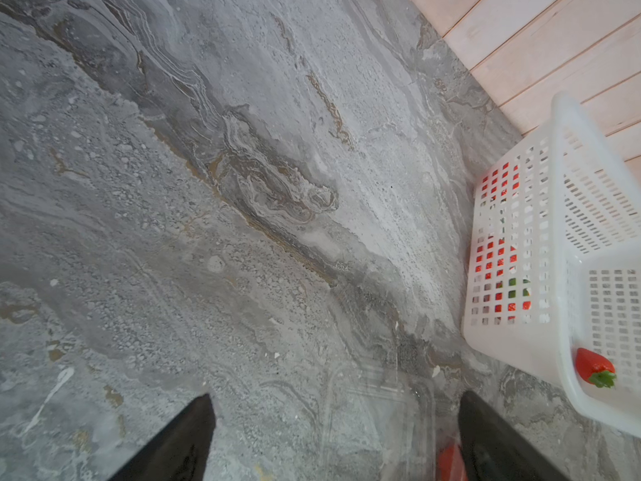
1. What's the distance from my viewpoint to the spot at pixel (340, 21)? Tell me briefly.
It's about 28.0 cm away.
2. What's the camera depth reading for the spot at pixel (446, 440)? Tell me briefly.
24.5 cm from the camera.
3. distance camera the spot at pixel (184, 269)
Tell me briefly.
Estimated at 17.6 cm.
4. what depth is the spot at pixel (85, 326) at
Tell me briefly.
That's 15.1 cm.
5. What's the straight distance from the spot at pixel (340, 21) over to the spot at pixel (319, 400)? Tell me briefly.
They're about 32.1 cm apart.
